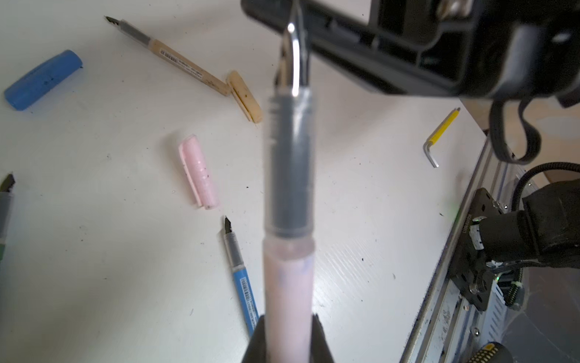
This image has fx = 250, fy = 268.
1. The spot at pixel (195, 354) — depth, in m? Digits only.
0.179
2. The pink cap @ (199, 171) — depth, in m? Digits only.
0.213
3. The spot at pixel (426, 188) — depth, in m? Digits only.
0.375
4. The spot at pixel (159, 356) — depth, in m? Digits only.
0.169
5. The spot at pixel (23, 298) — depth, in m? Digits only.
0.149
